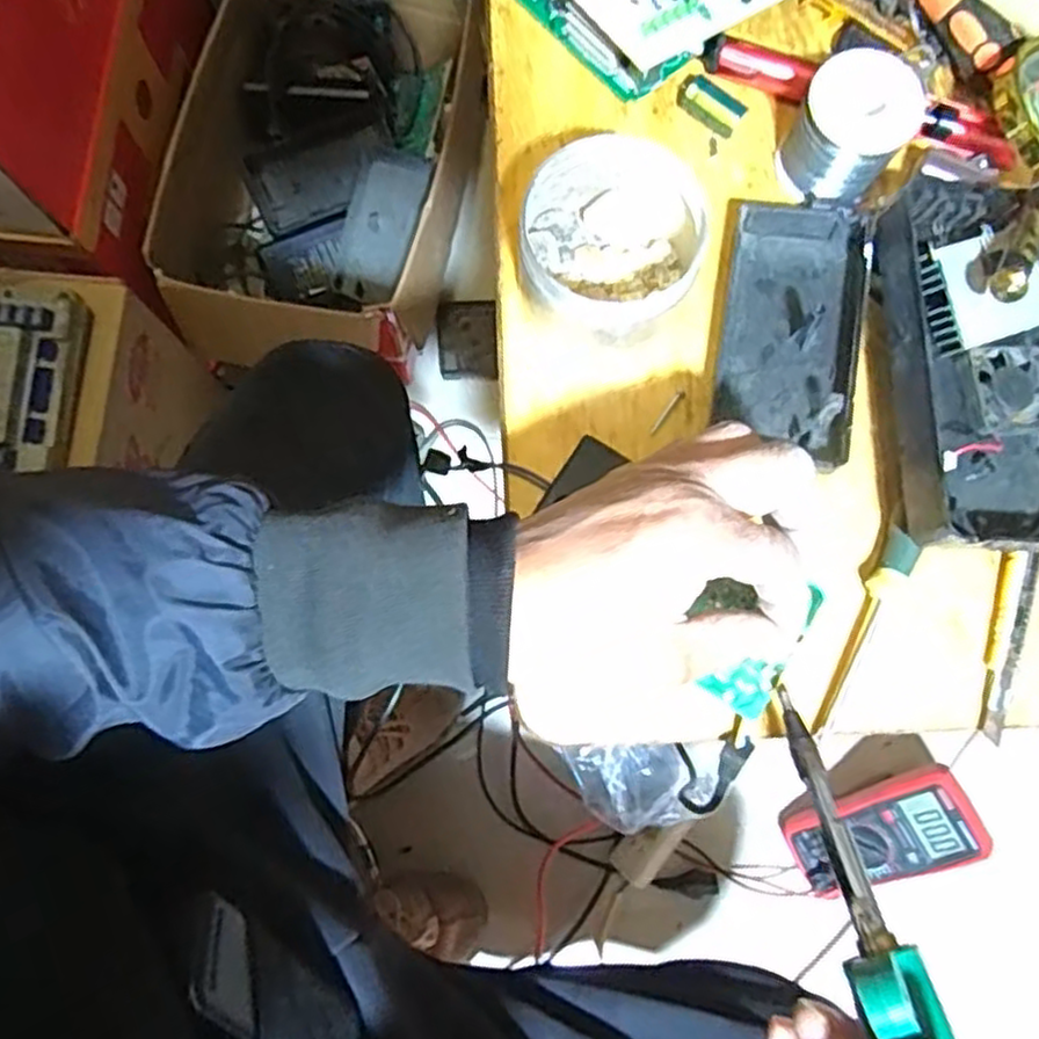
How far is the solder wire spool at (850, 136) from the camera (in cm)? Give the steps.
Edge pixels: (883, 50), (809, 201)
Physical span ≈ 8.4 cm
Span in the image = sqrt((883 - 809)^2 + (201 - 50)^2) = 168 px
Focal length ≈ 820 px
Depth = focal length * physical span / span in the image = 820 * 8.4 / 168 = 41.0 cm
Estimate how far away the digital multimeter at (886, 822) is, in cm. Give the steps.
Edge pixels: (796, 861), (975, 809)
Physical span ≈ 18.9 cm
Span in the image = sqrt((975 - 796)^2 + (861 - 809)^2) = 186 px
Depth = focal length * physical span / span in the image = 820 * 18.9 / 186 = 83.3 cm
